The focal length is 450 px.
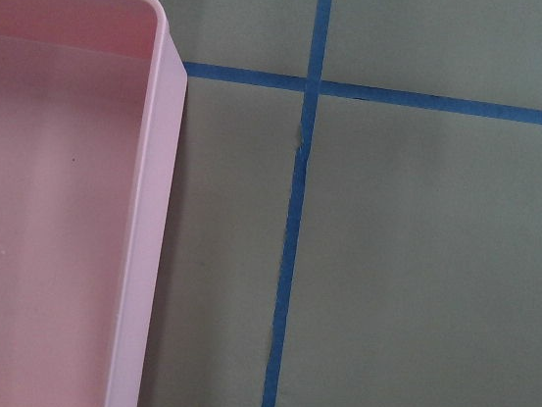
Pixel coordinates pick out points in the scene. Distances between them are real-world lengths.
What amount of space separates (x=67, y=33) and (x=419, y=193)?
26.8 centimetres

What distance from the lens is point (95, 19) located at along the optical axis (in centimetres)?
27.0

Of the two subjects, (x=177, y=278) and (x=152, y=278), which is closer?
(x=152, y=278)

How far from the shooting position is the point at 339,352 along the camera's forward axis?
0.34m

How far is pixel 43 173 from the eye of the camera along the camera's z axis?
0.33 metres

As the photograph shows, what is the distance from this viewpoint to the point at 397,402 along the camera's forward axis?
0.34m

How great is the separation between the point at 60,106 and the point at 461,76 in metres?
0.29

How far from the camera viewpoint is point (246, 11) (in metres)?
0.33

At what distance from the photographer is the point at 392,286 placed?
1.093 ft

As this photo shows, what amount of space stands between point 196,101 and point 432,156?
0.18m

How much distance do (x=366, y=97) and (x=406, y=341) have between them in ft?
0.60

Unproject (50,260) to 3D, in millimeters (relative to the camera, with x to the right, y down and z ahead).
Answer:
(-160, 41, 335)

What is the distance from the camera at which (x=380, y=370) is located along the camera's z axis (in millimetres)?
336

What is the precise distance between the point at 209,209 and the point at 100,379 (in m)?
0.15

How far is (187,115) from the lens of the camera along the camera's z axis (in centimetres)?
33.1

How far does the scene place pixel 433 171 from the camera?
12.95 inches

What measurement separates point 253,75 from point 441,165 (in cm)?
15.3

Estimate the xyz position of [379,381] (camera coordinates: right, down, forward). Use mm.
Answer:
(81, 133, 336)

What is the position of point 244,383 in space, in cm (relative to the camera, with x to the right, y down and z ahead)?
(-2.0, 13.4, 33.8)
